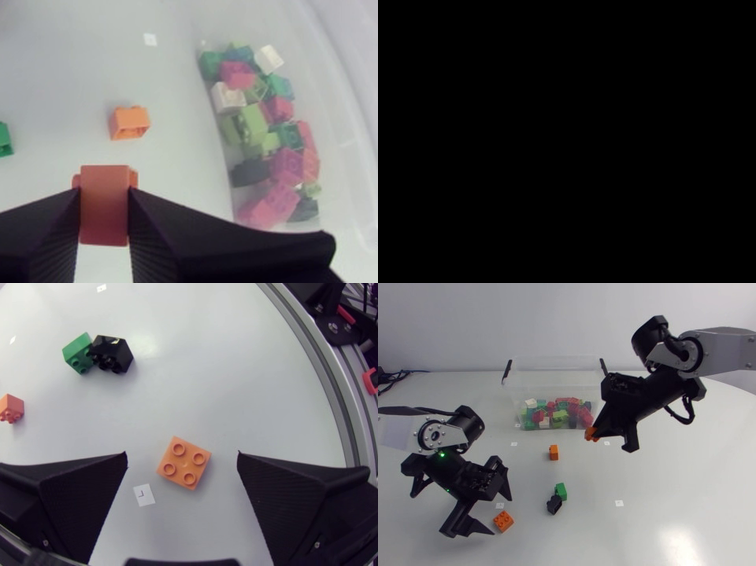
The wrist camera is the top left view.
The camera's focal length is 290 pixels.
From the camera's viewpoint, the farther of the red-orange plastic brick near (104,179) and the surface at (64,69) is the surface at (64,69).
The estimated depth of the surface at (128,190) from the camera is 10 centimeters.
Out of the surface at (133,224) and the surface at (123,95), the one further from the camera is the surface at (123,95).
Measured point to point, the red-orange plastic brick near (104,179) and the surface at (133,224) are 2 centimeters apart.
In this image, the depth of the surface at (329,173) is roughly 19 centimeters.
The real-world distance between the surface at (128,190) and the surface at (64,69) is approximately 23 centimeters.
